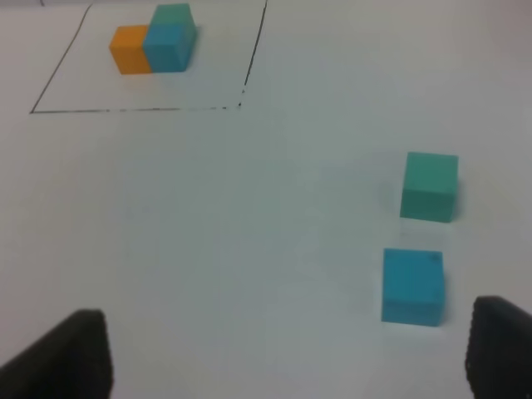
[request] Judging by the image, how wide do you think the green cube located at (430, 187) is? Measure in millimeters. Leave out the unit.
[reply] 41
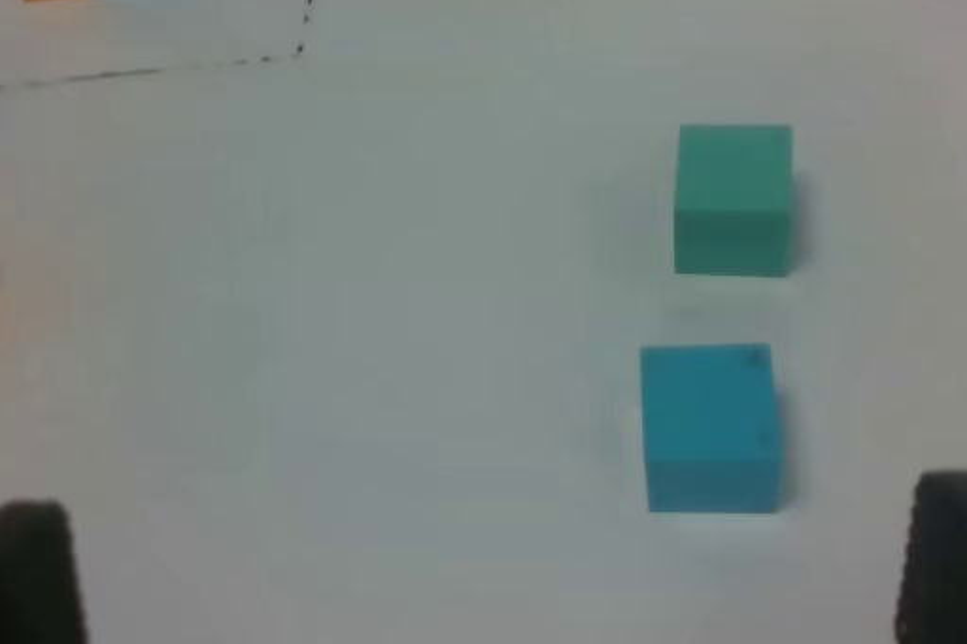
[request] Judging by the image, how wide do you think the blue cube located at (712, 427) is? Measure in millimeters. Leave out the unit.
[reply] 41
